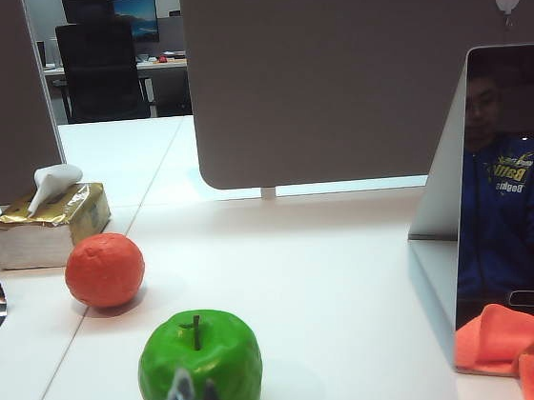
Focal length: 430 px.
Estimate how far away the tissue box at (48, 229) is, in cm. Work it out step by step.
Physical size: about 7.6 cm
Endpoints: (43, 204), (56, 265)
Apparent size = sqrt((56 - 43)^2 + (265 - 204)^2) = 62 px
Distance from the camera = focal length * physical size / apparent size = 430 * 7.6 / 62 = 52.7 cm
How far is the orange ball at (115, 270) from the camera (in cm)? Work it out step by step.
Physical size: about 6.9 cm
Endpoints: (66, 270), (143, 270)
Apparent size = 143 - 66 = 77 px
Distance from the camera = focal length * physical size / apparent size = 430 * 6.9 / 77 = 38.5 cm
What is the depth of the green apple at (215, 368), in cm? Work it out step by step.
Physical size: about 7.5 cm
Endpoints: (142, 353), (260, 378)
Apparent size = sqrt((260 - 142)^2 + (378 - 353)^2) = 121 px
Distance from the camera = focal length * physical size / apparent size = 430 * 7.5 / 121 = 26.7 cm
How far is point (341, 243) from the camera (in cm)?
51.4
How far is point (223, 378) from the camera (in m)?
0.248
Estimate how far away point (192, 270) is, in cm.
48.3
